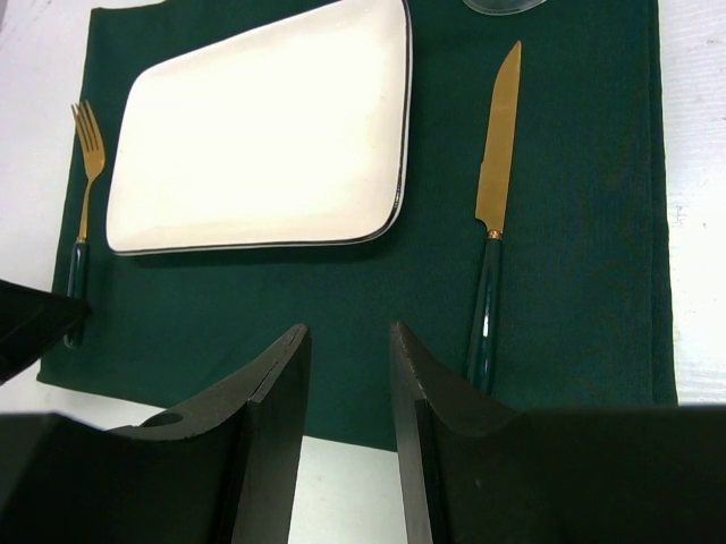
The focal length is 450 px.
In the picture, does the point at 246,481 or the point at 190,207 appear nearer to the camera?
the point at 246,481

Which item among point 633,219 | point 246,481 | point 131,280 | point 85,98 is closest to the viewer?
point 246,481

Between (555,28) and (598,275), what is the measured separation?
13.6cm

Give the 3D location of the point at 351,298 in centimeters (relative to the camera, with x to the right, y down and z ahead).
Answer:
(-0.8, 1.4, 26.2)

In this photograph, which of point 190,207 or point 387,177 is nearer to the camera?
point 387,177

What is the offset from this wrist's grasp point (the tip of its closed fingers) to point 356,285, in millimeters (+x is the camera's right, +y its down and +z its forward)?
(0, -14, 114)

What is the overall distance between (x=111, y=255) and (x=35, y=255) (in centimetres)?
13.2

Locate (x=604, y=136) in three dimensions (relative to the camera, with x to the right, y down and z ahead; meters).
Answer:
(0.115, -0.067, 0.215)

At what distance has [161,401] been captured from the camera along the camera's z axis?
31.9 centimetres

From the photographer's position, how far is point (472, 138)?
0.812ft

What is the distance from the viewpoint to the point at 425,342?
23.6cm

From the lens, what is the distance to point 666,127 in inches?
8.21

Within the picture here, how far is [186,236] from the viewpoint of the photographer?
30.0 centimetres

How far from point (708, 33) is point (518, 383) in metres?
0.187

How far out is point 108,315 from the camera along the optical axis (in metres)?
0.364

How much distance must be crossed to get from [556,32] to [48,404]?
0.477 metres

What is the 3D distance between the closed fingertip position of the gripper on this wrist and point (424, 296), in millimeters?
100

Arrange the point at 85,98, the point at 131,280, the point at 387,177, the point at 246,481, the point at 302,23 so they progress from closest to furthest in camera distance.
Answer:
the point at 246,481, the point at 387,177, the point at 302,23, the point at 131,280, the point at 85,98

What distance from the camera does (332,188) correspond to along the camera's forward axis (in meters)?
0.256

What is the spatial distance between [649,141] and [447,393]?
187mm

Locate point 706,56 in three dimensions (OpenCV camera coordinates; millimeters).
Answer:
(159, -102, 207)

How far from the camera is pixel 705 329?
7.45 inches

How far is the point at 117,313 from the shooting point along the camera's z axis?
35.9 cm

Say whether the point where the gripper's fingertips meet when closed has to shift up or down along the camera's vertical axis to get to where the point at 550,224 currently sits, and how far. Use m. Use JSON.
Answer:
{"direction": "up", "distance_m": 0.044}

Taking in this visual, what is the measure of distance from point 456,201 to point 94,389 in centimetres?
31.8

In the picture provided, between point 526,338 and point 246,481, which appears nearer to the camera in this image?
point 246,481

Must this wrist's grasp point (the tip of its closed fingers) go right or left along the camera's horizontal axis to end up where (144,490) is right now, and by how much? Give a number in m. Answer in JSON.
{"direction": "left", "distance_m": 0.018}
